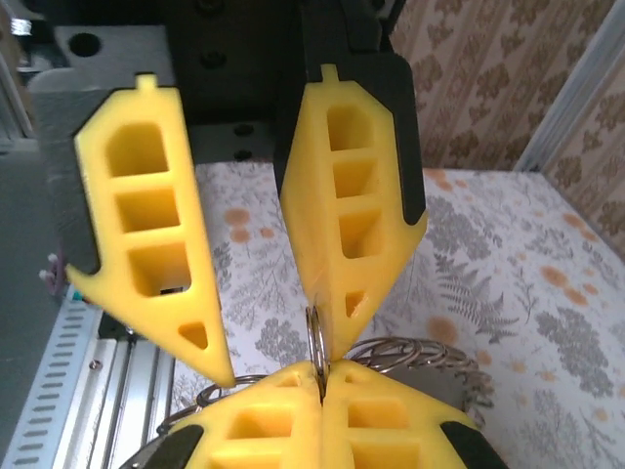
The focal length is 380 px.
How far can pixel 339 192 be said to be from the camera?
3.71 inches

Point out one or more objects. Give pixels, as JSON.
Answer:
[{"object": "keyring", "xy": [317, 342]}]

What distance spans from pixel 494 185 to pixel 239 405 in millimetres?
783

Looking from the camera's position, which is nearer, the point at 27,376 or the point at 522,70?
the point at 27,376

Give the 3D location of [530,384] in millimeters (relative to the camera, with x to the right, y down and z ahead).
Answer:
(255, 178, 446)

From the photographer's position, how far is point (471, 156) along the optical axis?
2.763 ft

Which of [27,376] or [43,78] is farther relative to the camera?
[27,376]

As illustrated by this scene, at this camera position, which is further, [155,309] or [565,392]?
[565,392]

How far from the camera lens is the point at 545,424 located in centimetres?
41.4

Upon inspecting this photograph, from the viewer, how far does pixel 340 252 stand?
85mm

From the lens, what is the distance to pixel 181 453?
0.183 feet

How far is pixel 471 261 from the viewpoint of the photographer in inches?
22.97

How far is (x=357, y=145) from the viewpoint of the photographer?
9.5 cm

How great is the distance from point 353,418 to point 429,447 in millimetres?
15

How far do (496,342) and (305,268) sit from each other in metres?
0.460

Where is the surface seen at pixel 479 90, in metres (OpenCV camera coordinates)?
(0.316, -0.277, 0.730)

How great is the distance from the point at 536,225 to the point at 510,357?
0.304 meters

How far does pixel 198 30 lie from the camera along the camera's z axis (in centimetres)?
9.0
